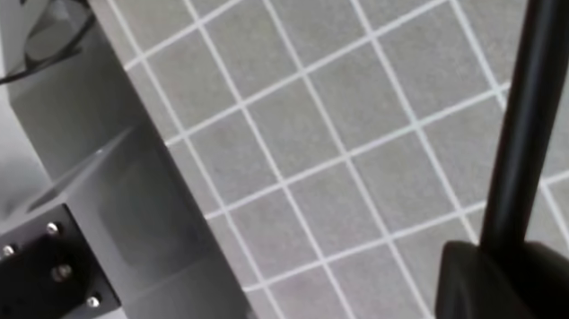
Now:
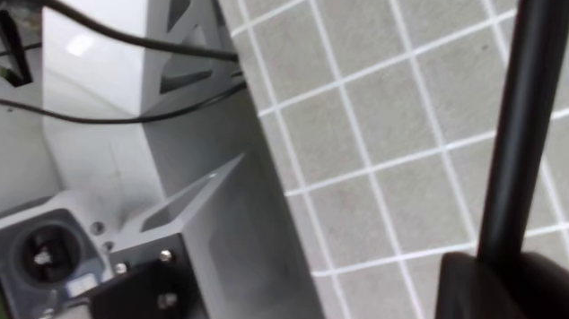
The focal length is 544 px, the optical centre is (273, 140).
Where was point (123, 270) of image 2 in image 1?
[11, 252]
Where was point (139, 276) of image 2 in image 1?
[28, 252]
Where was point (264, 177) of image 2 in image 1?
[155, 148]
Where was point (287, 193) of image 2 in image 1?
[168, 142]
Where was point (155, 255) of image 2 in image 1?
[42, 230]
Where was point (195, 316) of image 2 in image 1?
[94, 284]
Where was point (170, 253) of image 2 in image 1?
[58, 225]
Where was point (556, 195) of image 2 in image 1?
[403, 96]
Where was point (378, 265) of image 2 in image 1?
[262, 194]
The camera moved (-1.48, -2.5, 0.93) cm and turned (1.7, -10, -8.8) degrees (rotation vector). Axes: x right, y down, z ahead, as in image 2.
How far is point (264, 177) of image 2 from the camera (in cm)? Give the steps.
Same point in image 1: (155, 148)
Lens distortion: small
With the camera's turn undone = (155, 148) rotated by (-1.7, 10, 8.8) degrees = (250, 153)
Parallax in y = 153 − 177 = -24 px
Pixels from centre = 153 − 140 = 13 px
Depth = (focal length × move down − pixels from centre × move ahead) ÷ parallax = (544 × (-2.5) − 13 × 0.93) ÷ (-24) = (-1360 − 12.09) ÷ (-24) = -1372.09 ÷ (-24) = 57.2 cm
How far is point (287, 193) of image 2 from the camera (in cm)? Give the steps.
Same point in image 1: (168, 142)
Lens distortion: small
With the camera's turn undone = (168, 142) rotated by (-1.7, 10, 8.8) degrees = (264, 149)
Parallax in y = 149 − 193 = -44 px
Pixels from centre = 149 − 140 = 9 px
Depth = (focal length × move down − pixels from centre × move ahead) ÷ parallax = (544 × (-2.5) − 9 × 0.93) ÷ (-44) = (-1360 − 8.37) ÷ (-44) = -1368.37 ÷ (-44) = 31.1 cm
